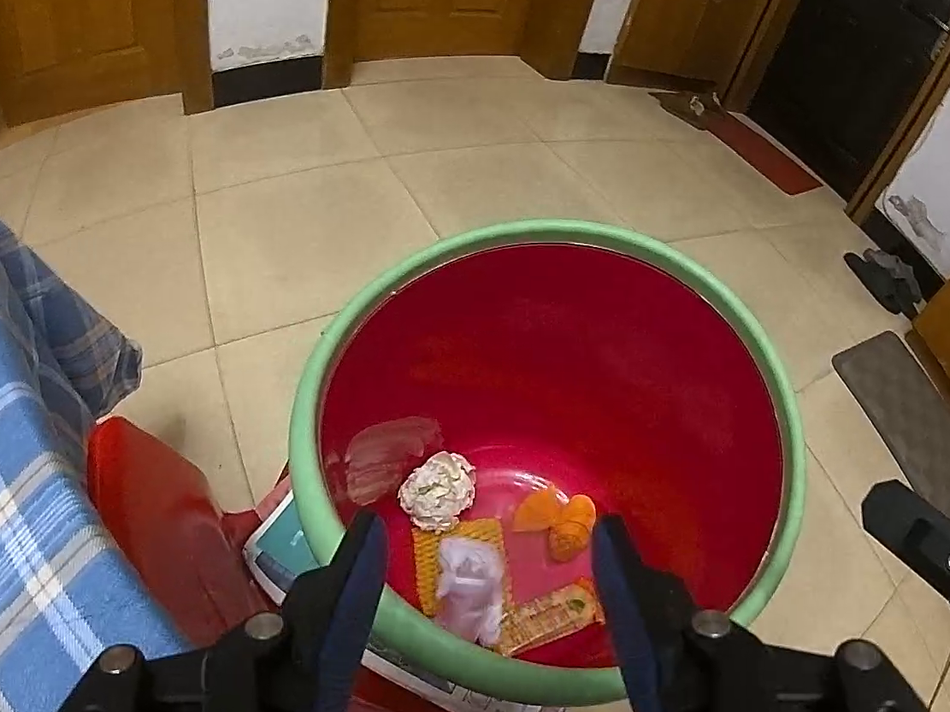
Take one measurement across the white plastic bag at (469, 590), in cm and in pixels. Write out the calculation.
Real span ≈ 5.1 cm
Opposite edges: (437, 588), (503, 593)
Span in pixels = √((503 - 437)² + (593 - 588)²) = 66 px
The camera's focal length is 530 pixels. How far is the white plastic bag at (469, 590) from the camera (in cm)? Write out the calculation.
Distance from the camera = focal length · real span / span in pixels = 530 · 5.1 / 66 = 41.0 cm
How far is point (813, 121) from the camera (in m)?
1.90
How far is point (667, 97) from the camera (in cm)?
195.1
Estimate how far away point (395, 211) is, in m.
1.13
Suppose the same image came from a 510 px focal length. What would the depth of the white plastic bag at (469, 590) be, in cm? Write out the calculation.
Distance from the camera = focal length · real span / span in pixels = 510 · 5.1 / 66 = 39.4 cm
